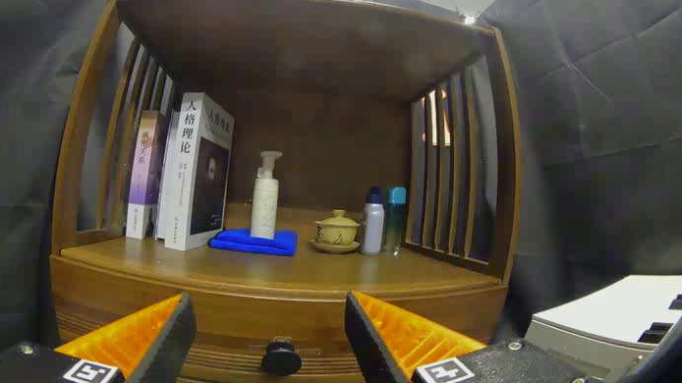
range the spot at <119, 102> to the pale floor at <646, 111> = pale floor not visible
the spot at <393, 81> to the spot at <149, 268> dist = 55.0 centimetres
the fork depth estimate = not in frame
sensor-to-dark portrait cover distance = 47.7 centimetres
